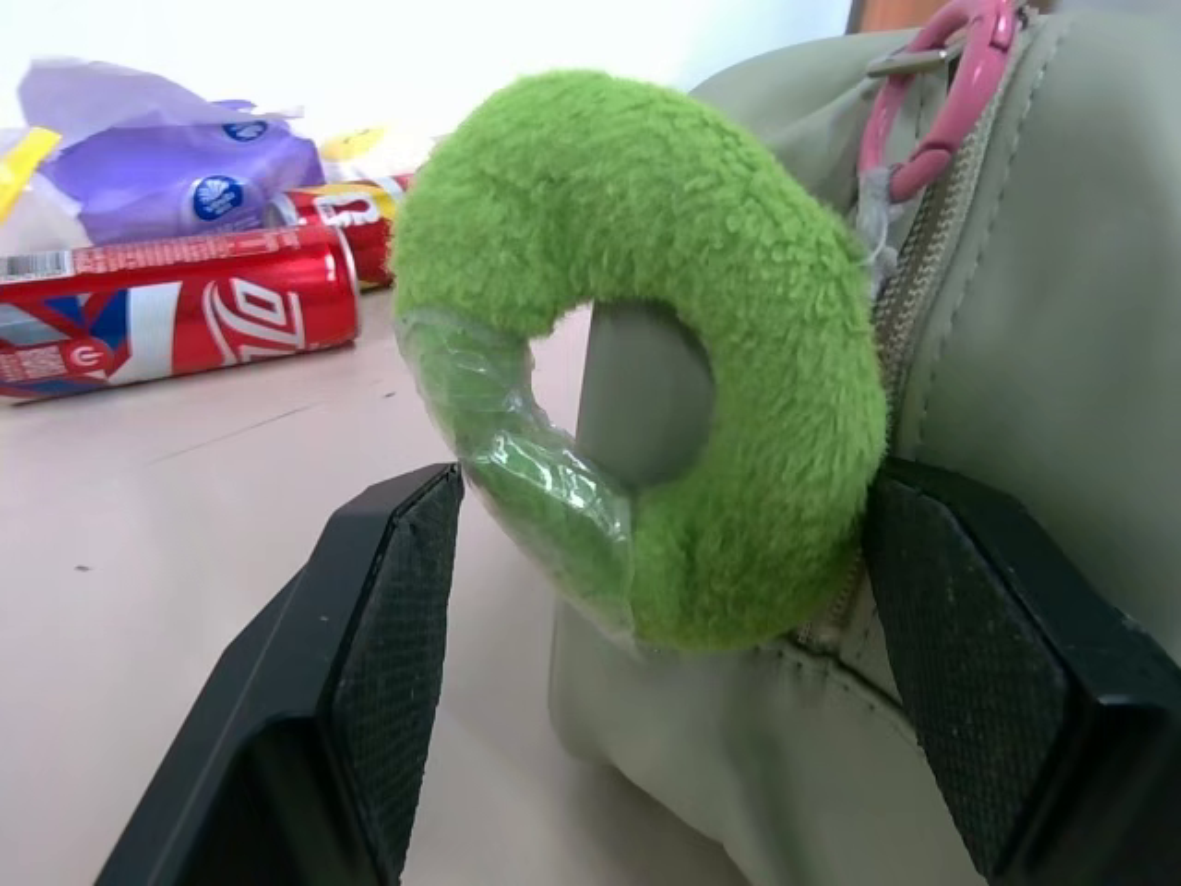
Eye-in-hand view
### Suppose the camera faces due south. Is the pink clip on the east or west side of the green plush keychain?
west

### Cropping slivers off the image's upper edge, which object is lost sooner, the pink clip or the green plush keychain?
the pink clip

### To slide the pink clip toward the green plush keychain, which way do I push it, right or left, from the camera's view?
left

